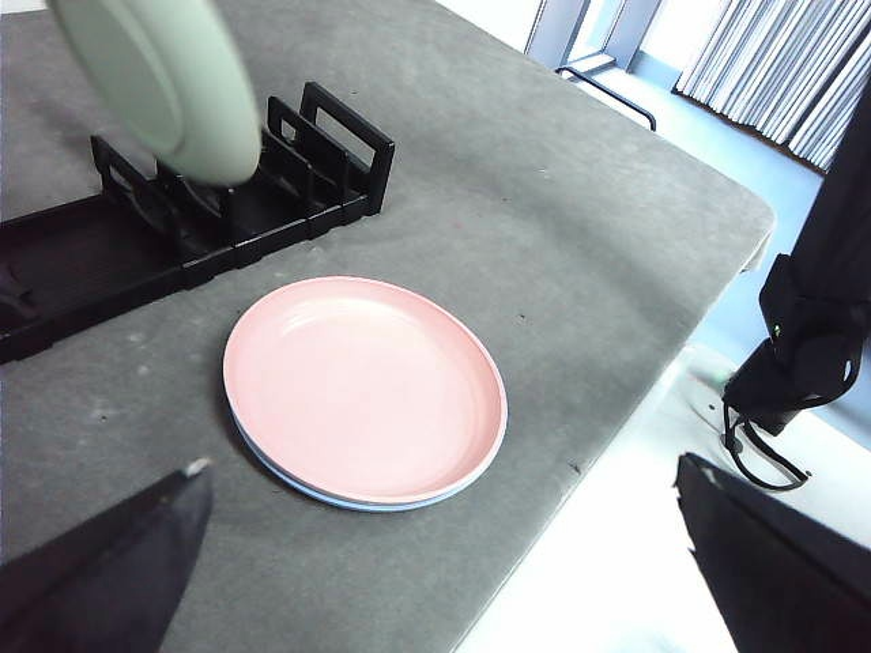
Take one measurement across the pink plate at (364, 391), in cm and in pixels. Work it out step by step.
Actual size ≈ 20.0 cm
Edges: (227, 345), (501, 436)
Size in the image = √((501 − 227)² + (436 − 345)²) = 289 px
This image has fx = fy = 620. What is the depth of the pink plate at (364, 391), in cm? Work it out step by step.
Distance = focal length × actual size ÷ size in the image = 620 × 20.0 ÷ 289 = 42.9 cm
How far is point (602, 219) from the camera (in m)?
0.747
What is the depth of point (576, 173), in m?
0.809
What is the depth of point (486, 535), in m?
0.418
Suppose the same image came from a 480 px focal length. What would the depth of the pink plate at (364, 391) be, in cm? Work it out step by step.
Distance = focal length × actual size ÷ size in the image = 480 × 20.0 ÷ 289 = 33.2 cm
